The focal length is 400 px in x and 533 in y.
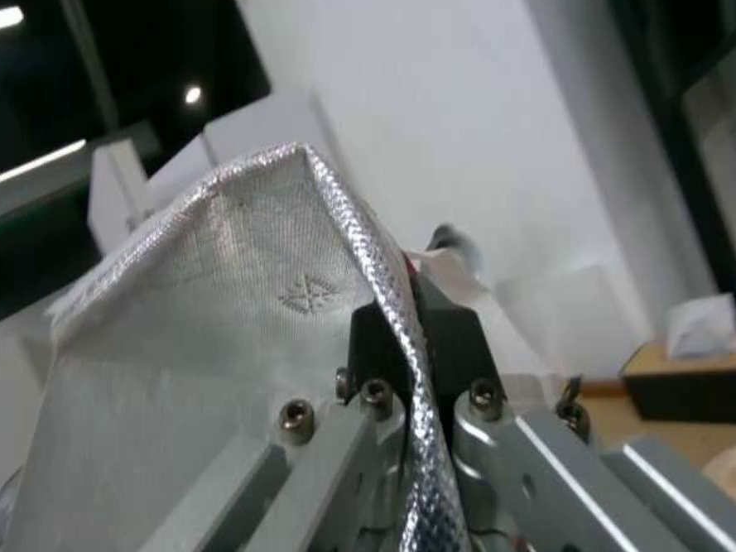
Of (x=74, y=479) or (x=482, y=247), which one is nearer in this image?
(x=74, y=479)

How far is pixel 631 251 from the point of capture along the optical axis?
0.766 m

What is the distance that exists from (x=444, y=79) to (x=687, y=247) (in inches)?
23.47

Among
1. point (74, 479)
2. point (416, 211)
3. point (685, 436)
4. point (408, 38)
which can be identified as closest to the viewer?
point (74, 479)

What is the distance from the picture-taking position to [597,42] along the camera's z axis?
0.791m

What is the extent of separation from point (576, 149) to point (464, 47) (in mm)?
304

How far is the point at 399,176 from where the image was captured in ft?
4.159

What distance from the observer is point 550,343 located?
97.3 centimetres

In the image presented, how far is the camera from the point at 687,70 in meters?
0.689

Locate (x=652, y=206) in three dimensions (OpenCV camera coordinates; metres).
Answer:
(0.576, -0.105, 0.795)

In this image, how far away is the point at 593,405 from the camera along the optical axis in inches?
34.10

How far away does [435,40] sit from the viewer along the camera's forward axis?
960mm

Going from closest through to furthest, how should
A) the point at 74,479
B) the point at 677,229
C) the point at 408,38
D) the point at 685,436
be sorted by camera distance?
the point at 74,479
the point at 685,436
the point at 677,229
the point at 408,38

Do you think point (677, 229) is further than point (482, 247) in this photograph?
No

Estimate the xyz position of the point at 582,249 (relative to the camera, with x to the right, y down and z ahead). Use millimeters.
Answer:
(451, -42, 831)

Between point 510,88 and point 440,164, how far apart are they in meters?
0.279

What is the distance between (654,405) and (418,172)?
2.385ft

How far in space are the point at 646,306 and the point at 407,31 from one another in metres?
0.722

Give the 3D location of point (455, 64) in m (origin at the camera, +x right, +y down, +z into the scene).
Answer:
(0.207, -0.372, 0.940)

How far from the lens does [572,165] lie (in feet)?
2.584

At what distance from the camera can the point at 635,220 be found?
30.59 inches

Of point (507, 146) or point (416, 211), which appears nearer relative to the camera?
point (507, 146)

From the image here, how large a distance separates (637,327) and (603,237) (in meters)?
0.144
